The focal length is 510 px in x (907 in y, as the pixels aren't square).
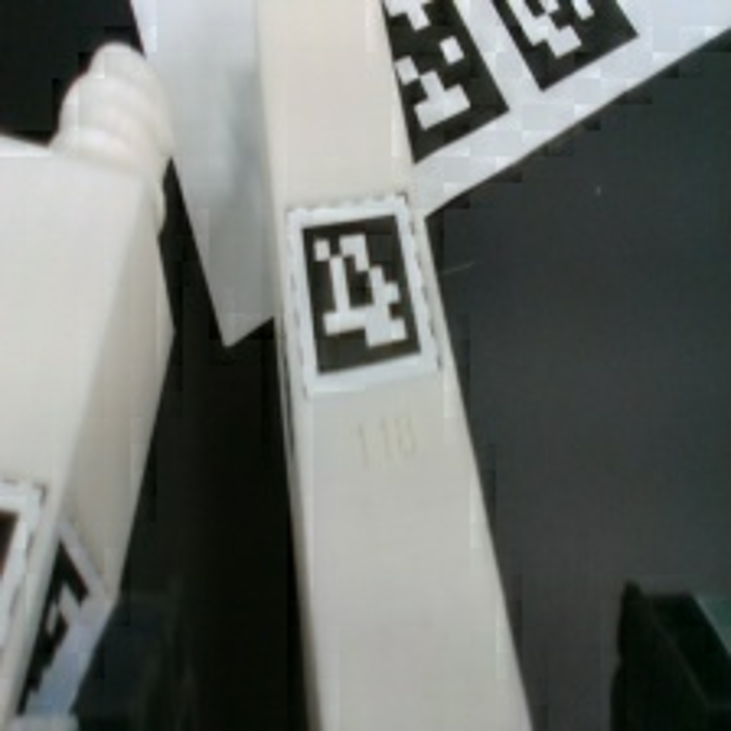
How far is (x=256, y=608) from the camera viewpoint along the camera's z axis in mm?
108

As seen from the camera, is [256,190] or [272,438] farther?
[256,190]

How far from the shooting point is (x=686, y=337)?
0.476 feet

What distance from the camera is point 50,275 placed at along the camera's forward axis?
91mm

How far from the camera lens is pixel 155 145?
116mm

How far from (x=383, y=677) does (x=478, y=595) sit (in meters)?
0.02

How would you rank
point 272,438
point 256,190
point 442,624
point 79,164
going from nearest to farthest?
point 442,624 → point 79,164 → point 272,438 → point 256,190

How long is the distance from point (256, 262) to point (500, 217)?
7.1 cm

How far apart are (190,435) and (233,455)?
0.01 metres

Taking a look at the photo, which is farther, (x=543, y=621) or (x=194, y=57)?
(x=194, y=57)

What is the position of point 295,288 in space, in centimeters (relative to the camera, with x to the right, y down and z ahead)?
(-1.4, -0.7, 9.4)

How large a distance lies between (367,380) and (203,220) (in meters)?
0.07

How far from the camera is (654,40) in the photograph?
0.616ft

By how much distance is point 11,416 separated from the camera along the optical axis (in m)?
0.08

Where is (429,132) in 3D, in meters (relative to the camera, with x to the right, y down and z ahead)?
(0.018, -0.040, 0.160)

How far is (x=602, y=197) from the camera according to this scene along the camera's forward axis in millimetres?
159

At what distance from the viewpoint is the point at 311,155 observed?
4.24 inches

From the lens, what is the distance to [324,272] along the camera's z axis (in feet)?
0.32

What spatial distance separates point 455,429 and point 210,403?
0.06m

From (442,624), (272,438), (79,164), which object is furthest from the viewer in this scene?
(272,438)

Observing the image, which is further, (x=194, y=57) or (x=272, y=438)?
(x=194, y=57)

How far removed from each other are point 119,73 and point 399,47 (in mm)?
89

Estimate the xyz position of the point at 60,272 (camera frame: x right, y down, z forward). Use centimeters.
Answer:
(-5.5, -0.9, 9.2)
